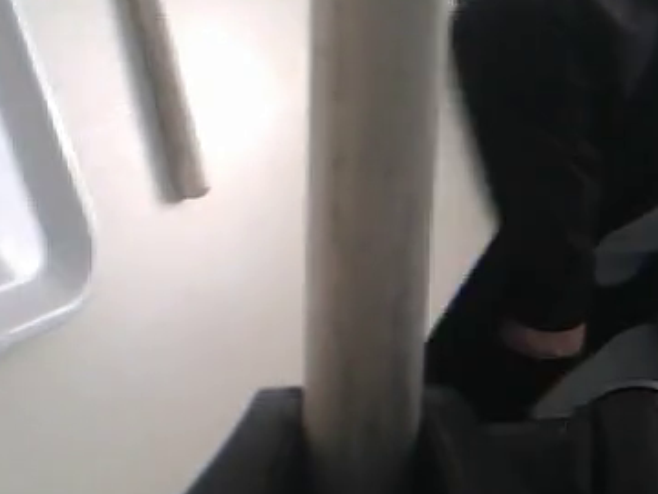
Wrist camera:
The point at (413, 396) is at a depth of 9 cm.
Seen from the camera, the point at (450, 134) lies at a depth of 76 cm.
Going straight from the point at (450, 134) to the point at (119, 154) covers 42 cm.
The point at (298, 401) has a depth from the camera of 11 cm.
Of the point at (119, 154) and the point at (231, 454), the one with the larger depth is the point at (119, 154).
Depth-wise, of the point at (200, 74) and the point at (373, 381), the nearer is the point at (373, 381).
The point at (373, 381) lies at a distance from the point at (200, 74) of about 39 cm.
